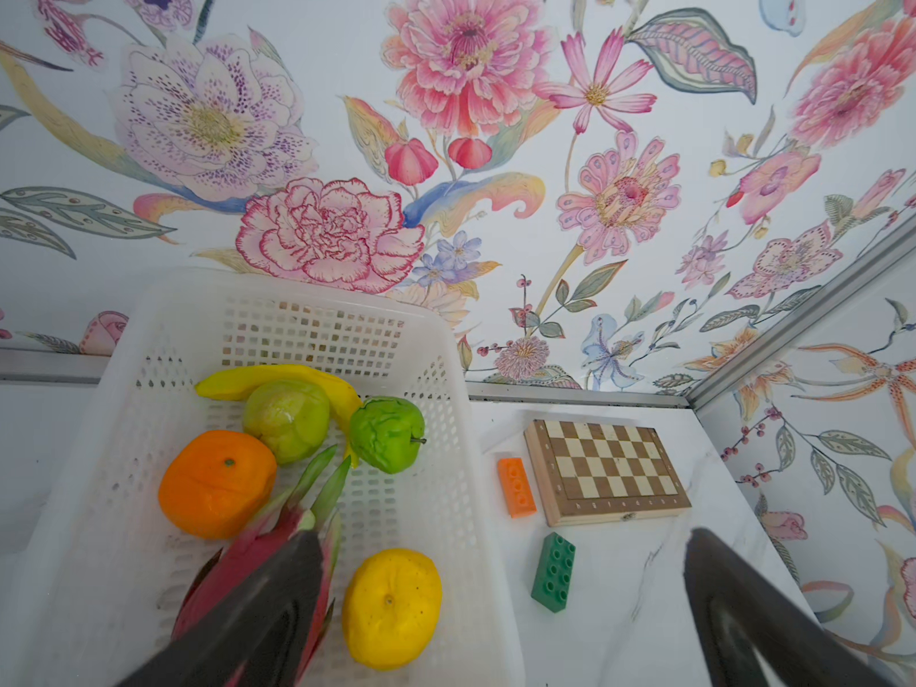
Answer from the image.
**Question:** To approach the yellow banana at pixel (270, 378), should a gripper at the image's centre head right or left in the picture?
**Answer:** left

**Question:** Suppose the basket at pixel (316, 335) moved straight down the image without any sideways drift. Would it end up in the right half of the frame?
**Answer:** no

